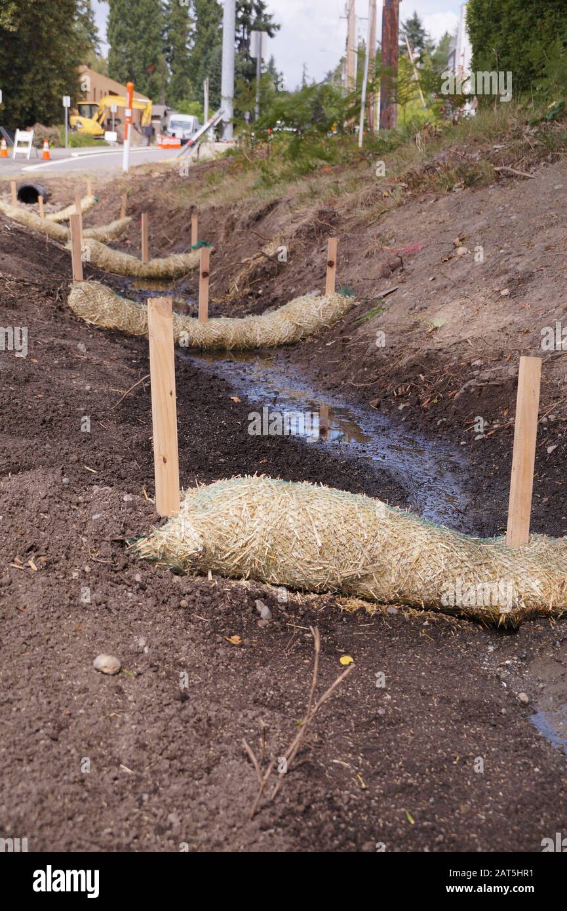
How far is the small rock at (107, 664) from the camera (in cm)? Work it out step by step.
Edges: (92, 664), (121, 664)
Real span: about 11.6 cm
Span in the image = 121 - 92 = 29 px
Focal length: about 720 px
Distance from the camera = focal length * real span / span in the image = 720 * 11.6 / 29 = 288.0 cm
